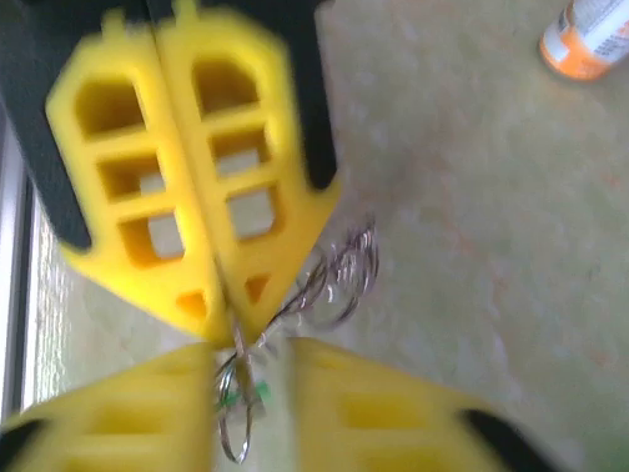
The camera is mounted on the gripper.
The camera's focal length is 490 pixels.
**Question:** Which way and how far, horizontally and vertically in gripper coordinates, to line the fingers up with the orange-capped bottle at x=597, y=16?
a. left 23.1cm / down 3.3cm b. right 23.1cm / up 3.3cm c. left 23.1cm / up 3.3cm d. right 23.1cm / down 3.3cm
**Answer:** b

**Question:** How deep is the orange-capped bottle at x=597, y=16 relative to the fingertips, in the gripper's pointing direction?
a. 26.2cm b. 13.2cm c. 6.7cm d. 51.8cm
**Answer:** a

